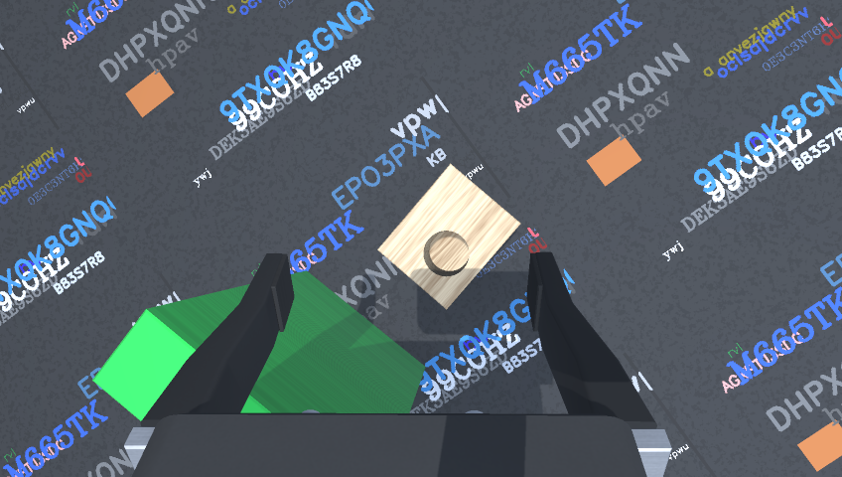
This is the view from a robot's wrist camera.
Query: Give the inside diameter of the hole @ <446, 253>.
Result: 27 millimeters
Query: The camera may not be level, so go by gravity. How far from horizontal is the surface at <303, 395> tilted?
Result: 90°
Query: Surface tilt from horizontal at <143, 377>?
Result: 0°
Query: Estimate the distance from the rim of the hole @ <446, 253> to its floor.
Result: 49 millimeters
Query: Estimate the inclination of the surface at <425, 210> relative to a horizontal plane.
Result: 0°
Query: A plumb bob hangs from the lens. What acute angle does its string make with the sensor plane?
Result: 85°
